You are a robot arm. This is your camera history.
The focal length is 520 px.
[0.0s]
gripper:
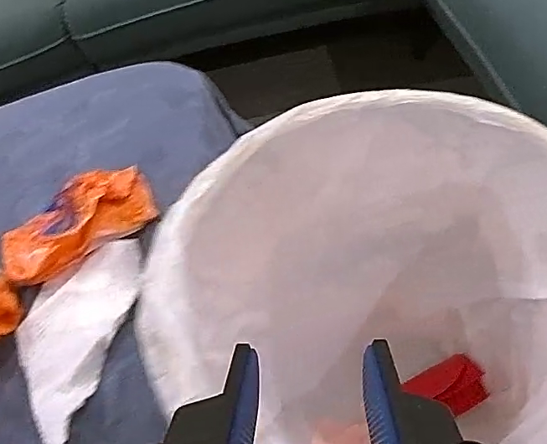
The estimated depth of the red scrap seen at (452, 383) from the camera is 16 inches.
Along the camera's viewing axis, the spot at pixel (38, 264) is 14 inches out.
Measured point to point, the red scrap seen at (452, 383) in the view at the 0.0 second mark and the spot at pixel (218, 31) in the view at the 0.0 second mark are 32 inches apart.
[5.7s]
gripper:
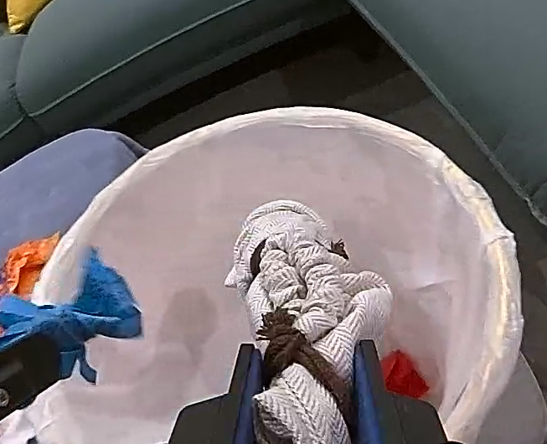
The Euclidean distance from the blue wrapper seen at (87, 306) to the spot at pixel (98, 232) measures 6 inches.
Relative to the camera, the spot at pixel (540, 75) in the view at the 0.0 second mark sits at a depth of 22 inches.
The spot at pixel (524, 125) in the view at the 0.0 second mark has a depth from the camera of 11 inches.
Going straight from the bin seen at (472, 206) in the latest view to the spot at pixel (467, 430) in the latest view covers 4 inches.
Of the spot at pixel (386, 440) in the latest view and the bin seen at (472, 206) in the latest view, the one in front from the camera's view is the spot at pixel (386, 440) in the latest view.
